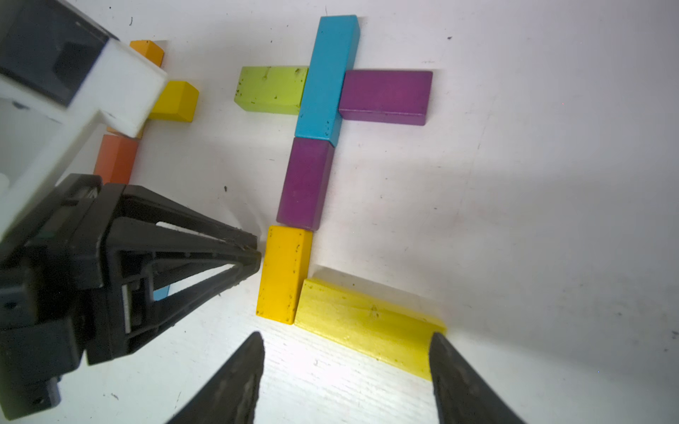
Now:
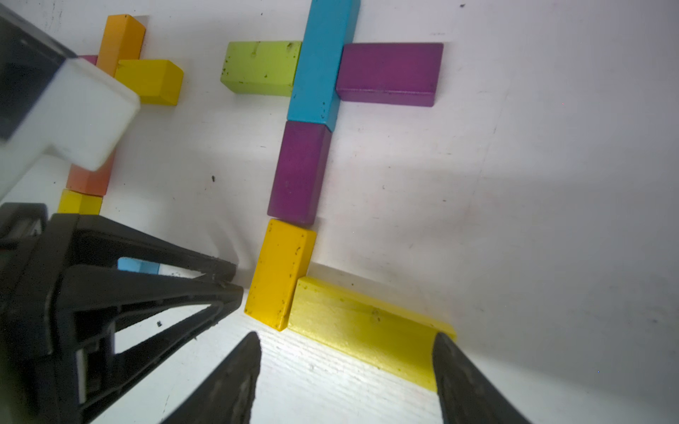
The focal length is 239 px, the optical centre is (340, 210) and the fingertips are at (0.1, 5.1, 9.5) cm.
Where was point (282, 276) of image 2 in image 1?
[287, 274]
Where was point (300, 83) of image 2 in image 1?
[307, 103]
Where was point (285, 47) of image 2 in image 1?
[293, 72]
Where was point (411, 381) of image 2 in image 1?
[407, 371]
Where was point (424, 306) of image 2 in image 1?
[418, 304]
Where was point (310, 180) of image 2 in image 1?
[315, 190]
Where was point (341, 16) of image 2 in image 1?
[344, 44]
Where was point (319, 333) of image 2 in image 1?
[323, 328]
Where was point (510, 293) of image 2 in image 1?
[495, 290]
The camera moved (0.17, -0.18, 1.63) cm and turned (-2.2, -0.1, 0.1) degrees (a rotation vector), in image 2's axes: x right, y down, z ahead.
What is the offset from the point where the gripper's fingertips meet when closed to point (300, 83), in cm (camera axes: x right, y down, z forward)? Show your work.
Match in image 1: (307, 103)
Lens distortion: small
Without the rotation = (307, 103) rotated by (2.2, 0.1, -0.1) degrees = (307, 92)
Shift in y = 92 − 83 = 9 px, too small to triangulate
Estimated depth ≈ 15.5 cm
Right of the camera ≈ -2.6 cm
Down from the camera ≈ -7.7 cm
From the fingertips = (right, down, depth) − fingertips = (-2.6, -7.7, 15.5) − (0.1, 5.1, 9.5) = (-2.7, -12.8, 6.0) cm
Would the fingertips close on that exact spot? no
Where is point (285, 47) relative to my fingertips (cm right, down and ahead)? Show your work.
Match in image 1: (293, 72)
Lens distortion: small
Without the rotation = (293, 72) rotated by (2.2, 0.1, -0.1) degrees = (292, 60)
Shift in y = 60 − 47 = 13 px
Pixels from centre = 60 − 210 = -150 px
Depth = (focal length × move down − pixels from centre × move ahead) ÷ shift = (239 × (-0.18) − (-150) × 1.63) ÷ 13 = (-43.02 − (-244.5)) ÷ 13 = 201.48 ÷ 13 = 15.5 cm
Right of the camera ≈ -3.6 cm
Down from the camera ≈ -9.9 cm
From the fingertips = (right, down, depth) − fingertips = (-3.6, -9.9, 15.5) − (0.1, 5.1, 9.5) = (-3.7, -15.0, 6.0) cm
Would the fingertips close on that exact spot? no
